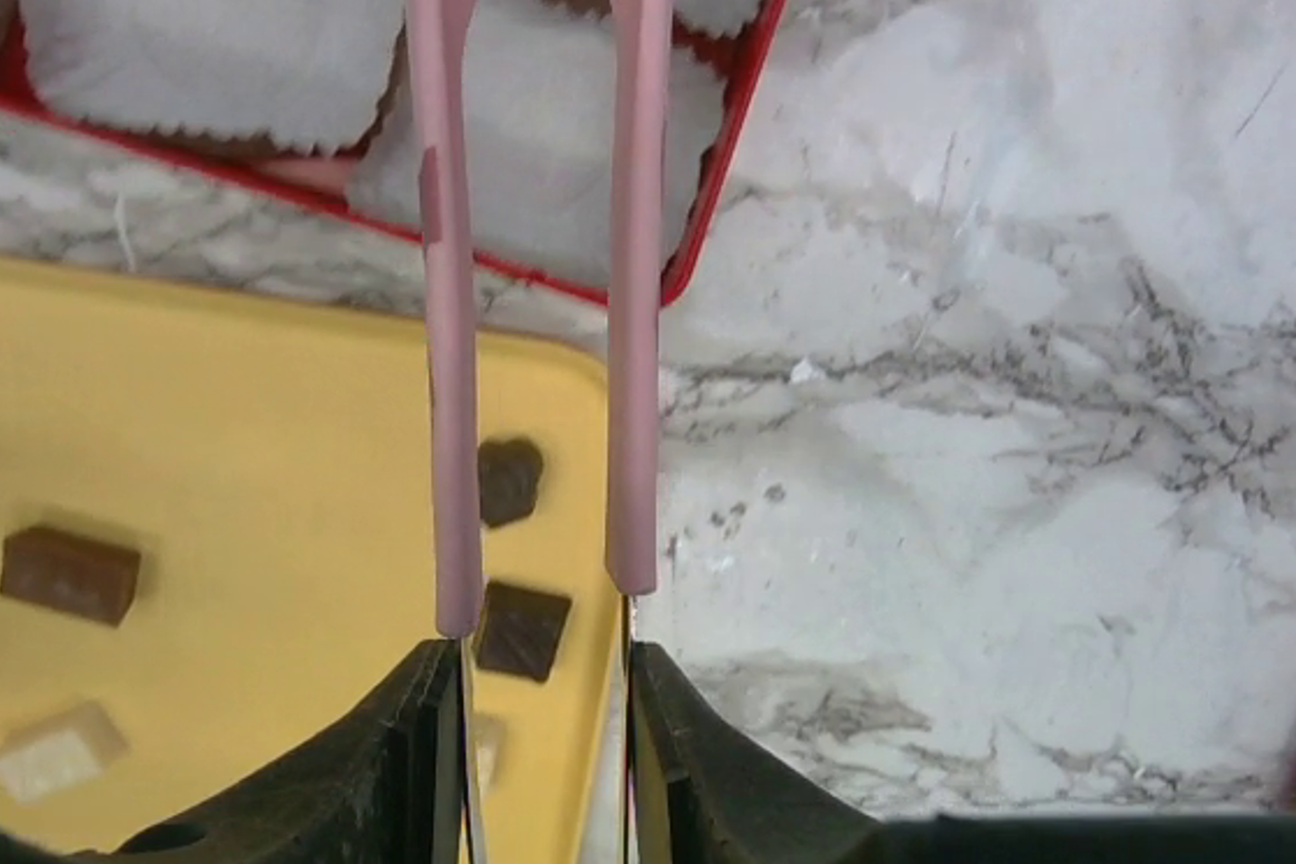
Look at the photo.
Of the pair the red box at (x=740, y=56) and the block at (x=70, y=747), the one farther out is the block.
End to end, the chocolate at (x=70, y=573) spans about 3.7 cm.
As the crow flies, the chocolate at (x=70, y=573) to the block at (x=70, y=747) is 6.3 cm.
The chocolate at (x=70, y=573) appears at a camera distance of 26.4 cm.
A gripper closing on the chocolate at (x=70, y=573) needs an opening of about 2.2 cm.
